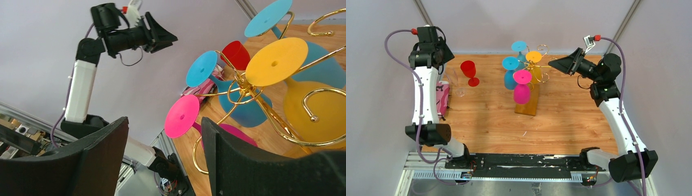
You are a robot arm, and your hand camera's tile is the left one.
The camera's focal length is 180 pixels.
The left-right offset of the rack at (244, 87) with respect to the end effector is 0.104 metres right.
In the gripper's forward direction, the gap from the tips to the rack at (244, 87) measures 0.079 metres.
